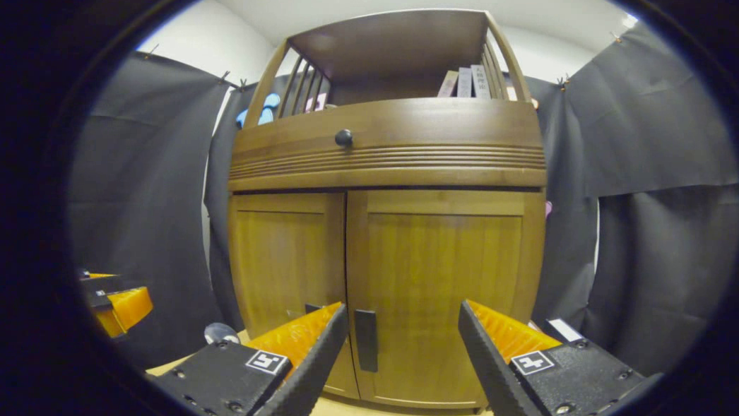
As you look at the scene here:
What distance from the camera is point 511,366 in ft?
0.181

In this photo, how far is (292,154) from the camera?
0.342 m

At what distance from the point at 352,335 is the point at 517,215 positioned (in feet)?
1.032

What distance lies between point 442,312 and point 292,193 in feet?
0.977

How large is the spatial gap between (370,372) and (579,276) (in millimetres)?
968

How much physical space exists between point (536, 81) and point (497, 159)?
1080 mm

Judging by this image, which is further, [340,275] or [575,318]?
[575,318]

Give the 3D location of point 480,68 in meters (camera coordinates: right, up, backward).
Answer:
(0.301, 0.470, -0.482)

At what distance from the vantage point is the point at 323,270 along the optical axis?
32.5 centimetres

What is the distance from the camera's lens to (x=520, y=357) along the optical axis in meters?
0.057

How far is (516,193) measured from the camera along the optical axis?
9.17 inches

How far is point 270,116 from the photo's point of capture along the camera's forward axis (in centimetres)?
84.2

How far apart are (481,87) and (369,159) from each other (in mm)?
444

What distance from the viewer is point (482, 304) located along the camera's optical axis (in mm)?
242

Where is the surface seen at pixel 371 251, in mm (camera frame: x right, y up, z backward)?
(2, -65, -298)

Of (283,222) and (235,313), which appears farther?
(235,313)

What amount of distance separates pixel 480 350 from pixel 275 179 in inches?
14.21

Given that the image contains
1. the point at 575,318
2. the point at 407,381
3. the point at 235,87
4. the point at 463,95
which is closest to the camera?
the point at 407,381

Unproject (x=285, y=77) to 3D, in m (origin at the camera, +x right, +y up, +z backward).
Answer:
(-0.457, 0.748, -0.913)

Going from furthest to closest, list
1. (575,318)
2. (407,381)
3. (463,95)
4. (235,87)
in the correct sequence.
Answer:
(235,87), (575,318), (463,95), (407,381)

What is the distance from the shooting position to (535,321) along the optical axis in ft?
2.283

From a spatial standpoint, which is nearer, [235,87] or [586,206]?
[586,206]

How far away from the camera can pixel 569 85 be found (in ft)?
2.095
